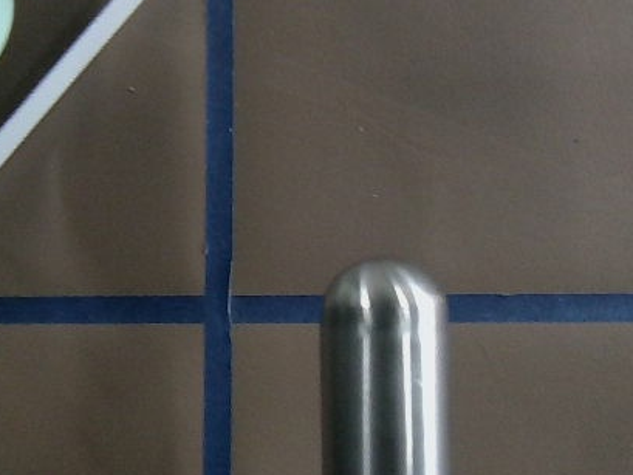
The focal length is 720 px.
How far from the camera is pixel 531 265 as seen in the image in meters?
0.222

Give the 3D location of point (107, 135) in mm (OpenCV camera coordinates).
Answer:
(-66, -32, 232)

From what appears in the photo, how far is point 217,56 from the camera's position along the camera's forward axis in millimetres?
229

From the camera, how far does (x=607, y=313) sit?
0.724ft

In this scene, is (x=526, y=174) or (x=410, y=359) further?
(x=526, y=174)

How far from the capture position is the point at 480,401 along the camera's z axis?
0.723 ft

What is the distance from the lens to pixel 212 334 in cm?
22.8

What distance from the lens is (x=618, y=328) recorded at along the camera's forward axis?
22.0 cm

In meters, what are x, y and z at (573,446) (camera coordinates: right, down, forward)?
(0.080, 0.065, 0.220)

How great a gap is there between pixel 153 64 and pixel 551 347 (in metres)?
0.153

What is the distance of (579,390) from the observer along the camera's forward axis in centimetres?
22.0

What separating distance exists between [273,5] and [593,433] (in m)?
0.167

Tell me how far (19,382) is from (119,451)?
0.126 feet

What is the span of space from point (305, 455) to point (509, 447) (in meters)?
0.064

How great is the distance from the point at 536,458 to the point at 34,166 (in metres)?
0.183

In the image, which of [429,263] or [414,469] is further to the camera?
[429,263]

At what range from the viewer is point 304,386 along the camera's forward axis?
22.6 centimetres

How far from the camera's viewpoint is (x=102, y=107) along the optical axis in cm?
23.2

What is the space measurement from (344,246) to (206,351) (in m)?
0.055

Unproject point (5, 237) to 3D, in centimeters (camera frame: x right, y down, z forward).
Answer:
(-9.9, 0.0, 23.2)

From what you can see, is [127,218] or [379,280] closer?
[379,280]
